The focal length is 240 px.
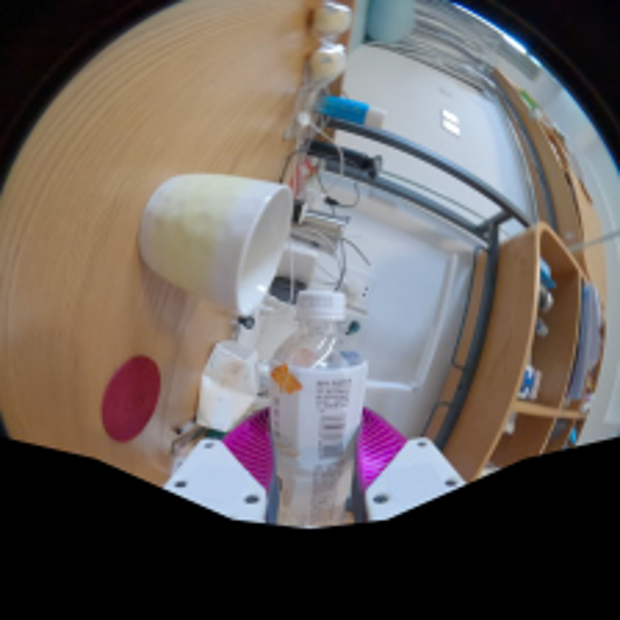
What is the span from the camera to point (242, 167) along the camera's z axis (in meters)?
0.22

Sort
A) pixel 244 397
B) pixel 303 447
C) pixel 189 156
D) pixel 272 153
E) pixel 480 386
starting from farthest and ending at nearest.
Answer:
pixel 480 386, pixel 244 397, pixel 272 153, pixel 189 156, pixel 303 447

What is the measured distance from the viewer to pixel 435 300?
0.56 meters

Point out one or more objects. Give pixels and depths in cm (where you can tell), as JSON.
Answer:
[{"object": "cream cup", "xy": [217, 236], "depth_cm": 10.8}, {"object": "wooden shelf", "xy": [543, 347]}, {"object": "red disc", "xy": [131, 399], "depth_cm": 14.8}, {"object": "clear water bottle", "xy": [316, 411]}]

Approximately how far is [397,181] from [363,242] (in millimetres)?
231

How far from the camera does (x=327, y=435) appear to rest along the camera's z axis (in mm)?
104

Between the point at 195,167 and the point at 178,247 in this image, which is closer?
the point at 178,247

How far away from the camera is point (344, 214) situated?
57.2 cm

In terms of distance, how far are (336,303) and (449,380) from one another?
55.5 cm

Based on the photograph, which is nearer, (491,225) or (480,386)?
(480,386)

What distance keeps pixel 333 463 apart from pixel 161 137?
21.2cm

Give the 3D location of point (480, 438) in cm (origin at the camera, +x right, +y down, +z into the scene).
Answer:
(32.2, 24.9, 32.1)

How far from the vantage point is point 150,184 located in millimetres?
110

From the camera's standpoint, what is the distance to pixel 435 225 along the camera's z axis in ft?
1.89

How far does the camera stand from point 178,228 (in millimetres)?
112

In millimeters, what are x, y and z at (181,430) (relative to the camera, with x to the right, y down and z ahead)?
(-181, 169, 268)

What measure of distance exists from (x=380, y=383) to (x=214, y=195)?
1.569ft

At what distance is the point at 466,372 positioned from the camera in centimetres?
43.1
